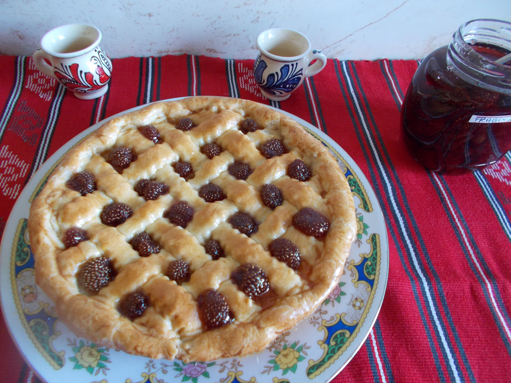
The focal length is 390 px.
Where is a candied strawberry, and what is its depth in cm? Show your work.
Location: (214, 309)
Endpoints: (204, 291), (223, 325)
Span in pixels = √((223 − 204)² + (325 − 291)²) = 39 px
Actual span ≈ 2.5 cm
Distance from the camera = focal length × actual span / span in pixels = 390 × 2.5 / 39 = 25.0 cm
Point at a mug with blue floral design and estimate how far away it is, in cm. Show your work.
Location: (284, 62)
Endpoints: (264, 96), (301, 33)
Span in pixels = √((301 − 264)² + (96 − 33)²) = 73 px
Actual span ≈ 7.5 cm
Distance from the camera = focal length × actual span / span in pixels = 390 × 7.5 / 73 = 40.1 cm
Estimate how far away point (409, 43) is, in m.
0.489
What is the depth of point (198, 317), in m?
0.248
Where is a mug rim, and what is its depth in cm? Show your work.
Location: (70, 53)
Endpoints: (41, 46), (101, 37)
Span in pixels = √((101 − 41)² + (46 − 37)²) = 61 px
Actual span ≈ 5.7 cm
Distance from the camera = focal length × actual span / span in pixels = 390 × 5.7 / 61 = 36.4 cm
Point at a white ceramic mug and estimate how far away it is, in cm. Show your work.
Location: (75, 59)
Endpoints: (47, 33), (107, 89)
Span in pixels = √((107 − 47)² + (89 − 33)²) = 82 px
Actual span ≈ 8.1 cm
Distance from the camera = focal length × actual span / span in pixels = 390 × 8.1 / 82 = 38.5 cm
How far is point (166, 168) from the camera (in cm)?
31.1
